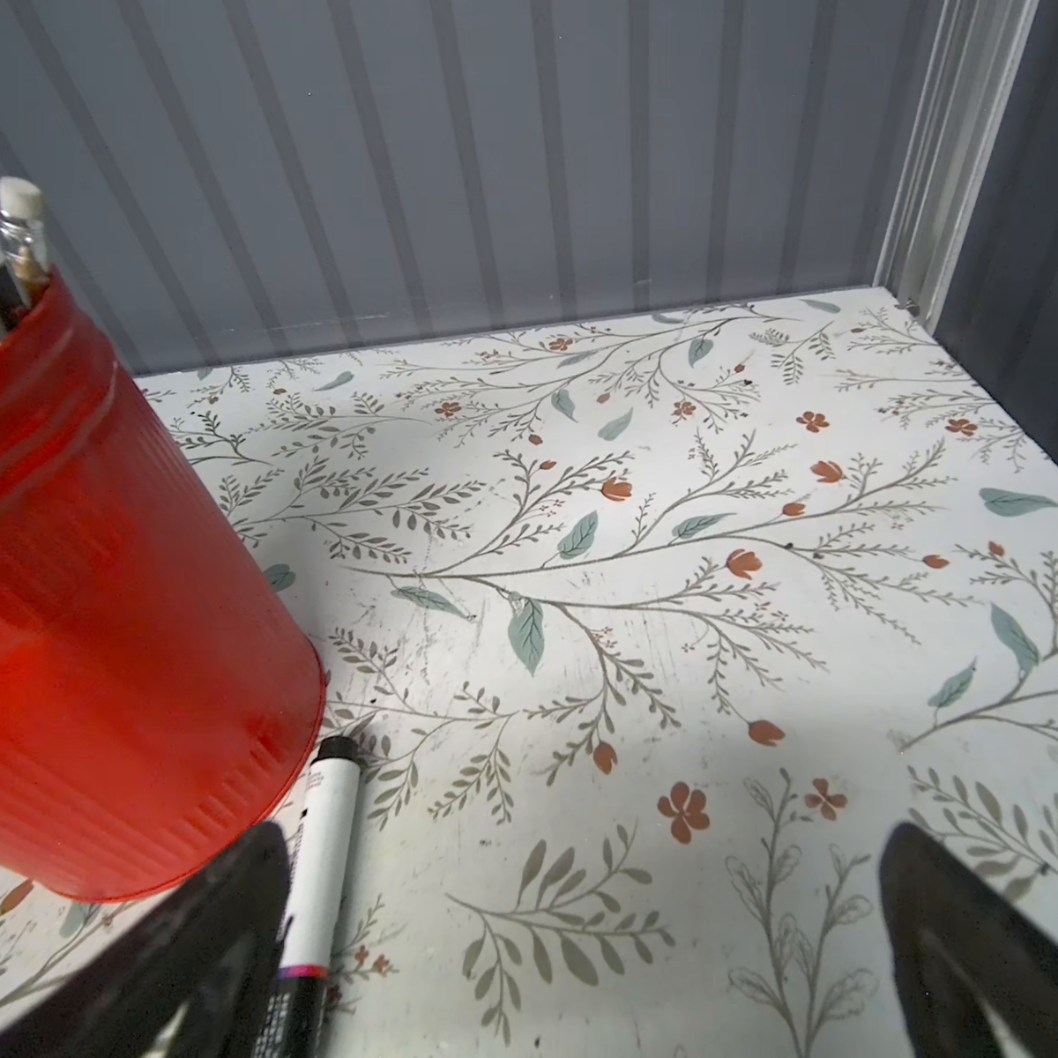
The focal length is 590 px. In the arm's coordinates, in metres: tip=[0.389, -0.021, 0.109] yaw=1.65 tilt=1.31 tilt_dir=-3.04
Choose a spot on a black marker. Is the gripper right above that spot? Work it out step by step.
Black marker: at (323, 842)
Where the gripper would land: (604, 1008)
Offset right in the picture ≈ -0.084 m
Offset up in the picture ≈ 0.038 m
Picture right, in the arm's axes = (cos(yaw), sin(yaw)) = (cos(1.65), sin(1.65)) = (-0.079, 0.997)
Picture up, in the arm's axes = (-sin(yaw), cos(yaw)) = (-0.997, -0.079)
Move = offset right × picture right + offset up × picture up = -0.084 × (-0.079, 0.997) + 0.038 × (-0.997, -0.079) = (-0.031, -0.087) m
Target = tip + move = (0.389, -0.021) + (-0.031, -0.087) = (0.358, -0.108) m
Distance to move = √((-0.031)² + (-0.087)²) = 0.092 m
Lined up (within 0.02 m)? 0.092 ≥ 0.02, so no
